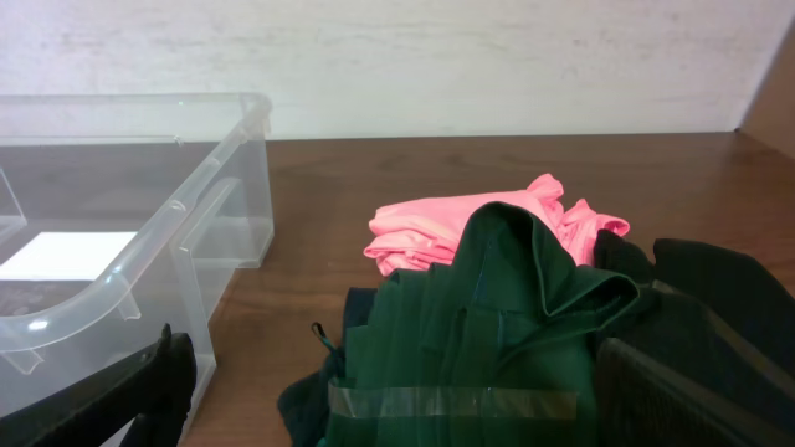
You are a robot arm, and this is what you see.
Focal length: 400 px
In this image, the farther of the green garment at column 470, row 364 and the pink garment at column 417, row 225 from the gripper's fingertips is the pink garment.
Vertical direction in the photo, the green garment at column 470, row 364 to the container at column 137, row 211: up.
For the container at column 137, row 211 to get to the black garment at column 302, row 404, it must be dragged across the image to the right.
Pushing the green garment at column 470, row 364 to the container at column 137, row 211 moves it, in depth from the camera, farther
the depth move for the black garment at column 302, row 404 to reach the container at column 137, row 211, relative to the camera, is farther
